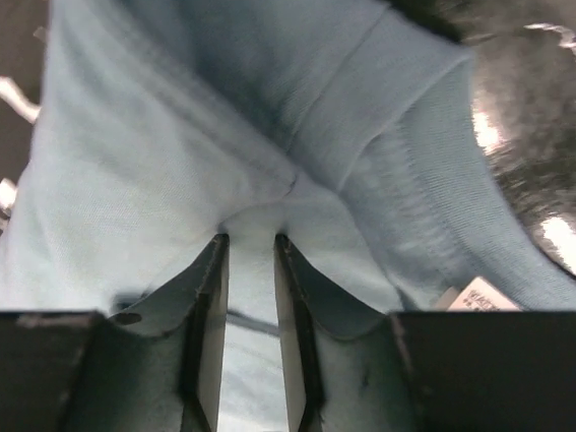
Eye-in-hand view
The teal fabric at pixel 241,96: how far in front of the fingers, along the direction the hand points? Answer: About 17 mm.
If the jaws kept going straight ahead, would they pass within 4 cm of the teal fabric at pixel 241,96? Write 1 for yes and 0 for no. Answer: 0
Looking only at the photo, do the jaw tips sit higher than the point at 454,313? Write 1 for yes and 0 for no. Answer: 1.
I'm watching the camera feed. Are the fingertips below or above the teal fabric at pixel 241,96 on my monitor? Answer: Below.
